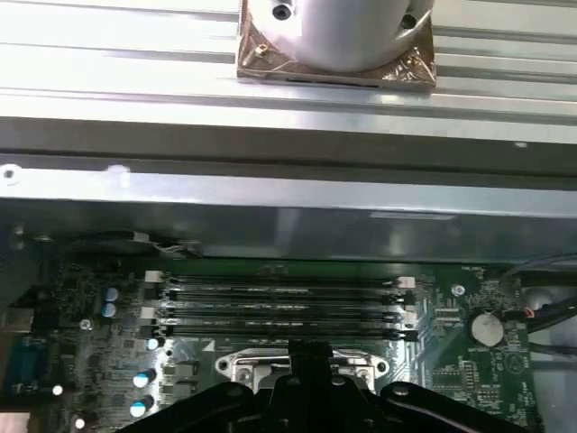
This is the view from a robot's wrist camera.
Work out how far the spot at column 196, row 157 is from the camera's viewpoint. Answer in millimeters. A rough figure will do. Tell me briefly.

Close to 81 mm.

Work out how far the spot at column 380, row 267 is from the camera's viewpoint. Answer in millimeters. A rough figure will do. Tell me briefly.

Close to 225 mm.

Work out how far the spot at column 518, row 397 is from the camera's viewpoint. Answer in millimeters. A rough figure will do. Tell me briefly.

Close to 218 mm.

Work out how far the spot at column 473, row 72 is from the camera's viewpoint. Answer in millimeters. A rough figure will do. Tell me briefly.

Close to 302 mm.

